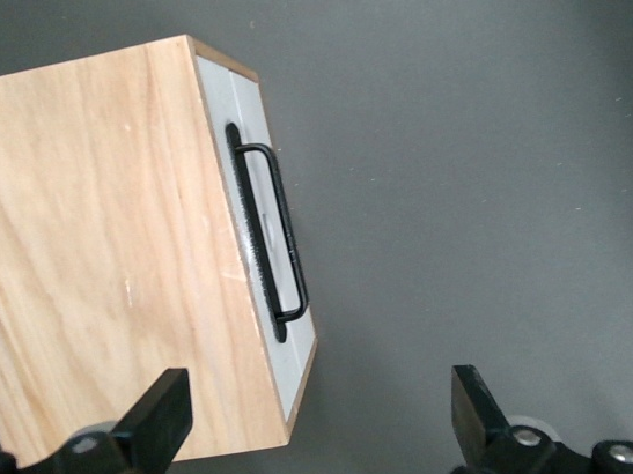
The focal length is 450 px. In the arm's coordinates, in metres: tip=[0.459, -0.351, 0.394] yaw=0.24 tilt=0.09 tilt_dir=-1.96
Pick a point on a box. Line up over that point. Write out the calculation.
Box: pixel (104, 257)
Where the gripper would land: (360, 224)
Error right in the picture ≈ -0.202 m
Error up in the picture ≈ 0.008 m (as if seen from straight overhead; perspective puts the point's pixel below the landing spot)
Picture right, in the arm's axes = (cos(yaw), sin(yaw)) = (cos(0.24), sin(0.24)) = (0.971, 0.238)
Picture up, in the arm's axes = (-sin(yaw), cos(yaw)) = (-0.238, 0.971)
Move = error right × picture right + error up × picture up = -0.202 × (0.971, 0.238) + 0.008 × (-0.238, 0.971) = (-0.198, -0.040) m
Target = tip + move = (0.459, -0.351) + (-0.198, -0.040) = (0.261, -0.391) m
Length of the move = √((-0.198)² + (-0.040)²) = 0.202 m
Lined up before the move (within 0.02 m)? 0.202 ≥ 0.02, so no
